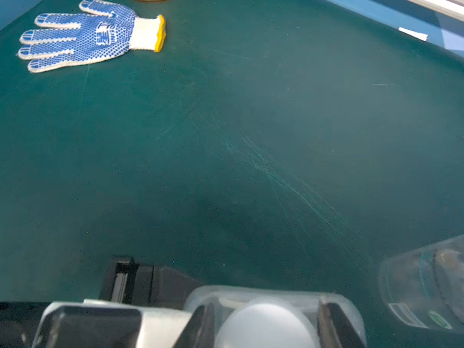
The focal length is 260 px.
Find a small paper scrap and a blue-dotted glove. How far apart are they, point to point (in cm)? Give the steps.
Small paper scrap: at (421, 36), depth ≈ 44.8 cm
Blue-dotted glove: at (86, 39), depth ≈ 43.0 cm
Difference in the image plane ≈ 56.7 cm
Depth difference = 44.8 − 43.0 = 1.8 cm
Total distance = √(difference in the image plane² + depth difference²) = √(56.7² + 1.8²) = 56.7 cm
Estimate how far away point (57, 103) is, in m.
0.38
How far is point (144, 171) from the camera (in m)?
0.34
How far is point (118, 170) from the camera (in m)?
0.34
